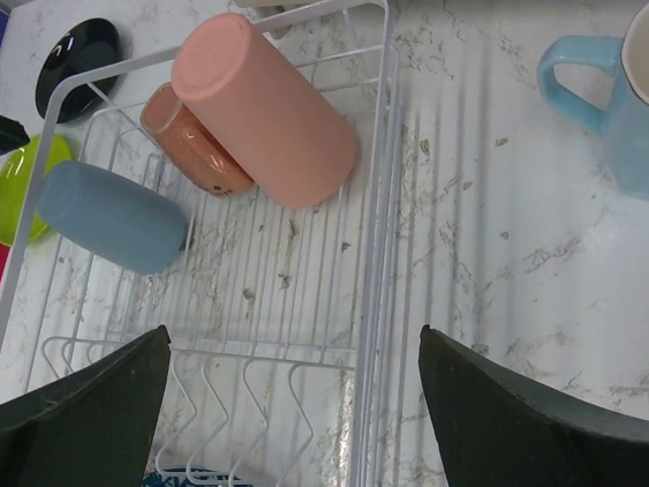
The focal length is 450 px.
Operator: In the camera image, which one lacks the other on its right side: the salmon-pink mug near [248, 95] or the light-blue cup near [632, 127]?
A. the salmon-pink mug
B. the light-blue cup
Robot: B
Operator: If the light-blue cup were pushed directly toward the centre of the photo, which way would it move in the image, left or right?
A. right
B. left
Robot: B
